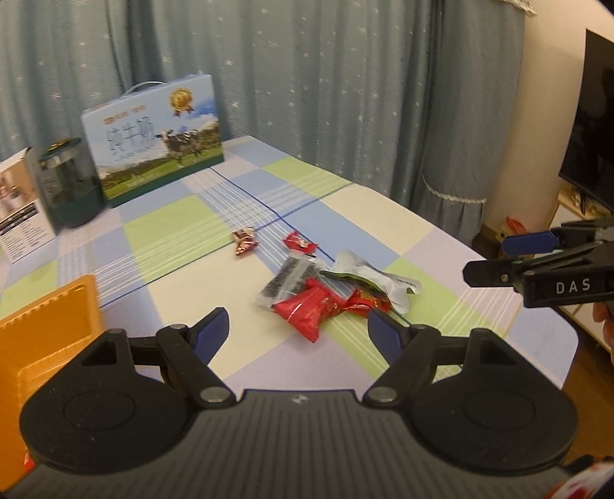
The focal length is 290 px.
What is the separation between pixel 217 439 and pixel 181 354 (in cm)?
3.7

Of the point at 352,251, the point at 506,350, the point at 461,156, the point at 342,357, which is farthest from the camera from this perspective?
the point at 461,156

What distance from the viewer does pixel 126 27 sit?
1.395ft

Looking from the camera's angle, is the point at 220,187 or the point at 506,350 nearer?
the point at 506,350

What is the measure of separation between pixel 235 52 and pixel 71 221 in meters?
0.60

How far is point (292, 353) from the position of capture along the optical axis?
0.26 meters

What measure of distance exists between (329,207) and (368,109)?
2.659ft

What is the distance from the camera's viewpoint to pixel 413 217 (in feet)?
1.41

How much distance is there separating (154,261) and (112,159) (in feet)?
0.83

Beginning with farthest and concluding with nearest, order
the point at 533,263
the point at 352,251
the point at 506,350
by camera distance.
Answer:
the point at 352,251
the point at 533,263
the point at 506,350

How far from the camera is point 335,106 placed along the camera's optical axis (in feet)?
3.44

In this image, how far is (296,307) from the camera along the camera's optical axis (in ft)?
0.89

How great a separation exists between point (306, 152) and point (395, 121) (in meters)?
0.41

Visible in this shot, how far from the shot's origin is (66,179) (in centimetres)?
39.9

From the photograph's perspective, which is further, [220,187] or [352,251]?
[220,187]

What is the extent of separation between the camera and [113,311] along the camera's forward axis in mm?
300

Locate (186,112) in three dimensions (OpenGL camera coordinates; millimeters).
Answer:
(-228, 262, -503)

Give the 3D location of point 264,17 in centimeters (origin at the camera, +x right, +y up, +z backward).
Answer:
(-10.1, 65.5, -63.9)

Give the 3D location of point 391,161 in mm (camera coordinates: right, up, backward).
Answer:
(406, 364, -1198)

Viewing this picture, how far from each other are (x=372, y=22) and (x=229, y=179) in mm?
884

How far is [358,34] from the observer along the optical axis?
0.86 meters

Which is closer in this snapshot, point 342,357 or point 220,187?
point 342,357

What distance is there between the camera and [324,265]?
35.2 centimetres
